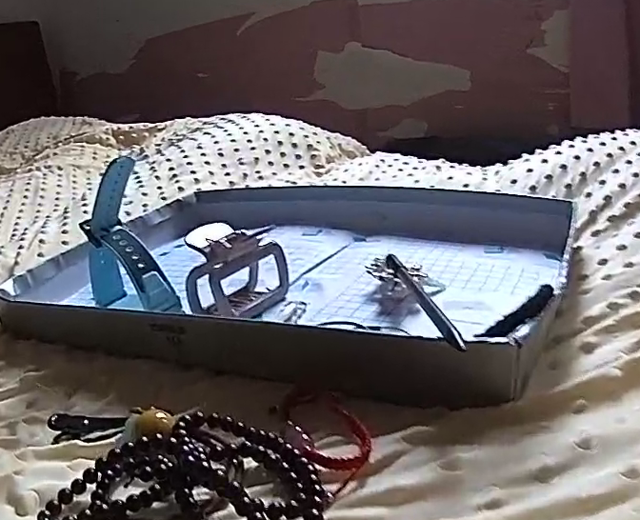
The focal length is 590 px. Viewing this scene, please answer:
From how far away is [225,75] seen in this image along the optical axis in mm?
1518

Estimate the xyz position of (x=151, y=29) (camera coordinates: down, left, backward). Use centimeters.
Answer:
(-68.8, 45.2, -154.9)

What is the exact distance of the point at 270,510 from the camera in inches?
6.26

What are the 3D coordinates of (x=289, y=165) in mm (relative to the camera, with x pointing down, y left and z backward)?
(-124, 38, -754)

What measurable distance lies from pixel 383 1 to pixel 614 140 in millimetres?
949

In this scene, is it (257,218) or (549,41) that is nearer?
(257,218)

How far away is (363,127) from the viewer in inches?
56.02

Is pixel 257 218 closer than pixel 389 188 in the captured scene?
No

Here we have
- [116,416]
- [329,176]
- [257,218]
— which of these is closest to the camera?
[116,416]

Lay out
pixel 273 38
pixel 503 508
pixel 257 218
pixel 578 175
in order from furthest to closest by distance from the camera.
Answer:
1. pixel 273 38
2. pixel 257 218
3. pixel 578 175
4. pixel 503 508

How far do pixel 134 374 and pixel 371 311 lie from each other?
0.429ft

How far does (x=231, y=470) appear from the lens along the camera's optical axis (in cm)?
18.5

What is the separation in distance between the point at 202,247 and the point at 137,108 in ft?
4.847

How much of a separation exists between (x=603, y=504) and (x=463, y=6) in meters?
1.294

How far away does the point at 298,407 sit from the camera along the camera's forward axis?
0.757ft

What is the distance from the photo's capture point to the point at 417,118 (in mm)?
1366

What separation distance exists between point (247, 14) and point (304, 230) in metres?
1.170

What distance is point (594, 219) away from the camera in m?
0.412

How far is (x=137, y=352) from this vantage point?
294 mm

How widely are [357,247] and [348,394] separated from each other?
0.203m

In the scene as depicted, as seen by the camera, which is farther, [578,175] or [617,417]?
[578,175]

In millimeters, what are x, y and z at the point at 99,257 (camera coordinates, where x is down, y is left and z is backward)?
(-6, 125, -321)

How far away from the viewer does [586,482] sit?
6.41 inches
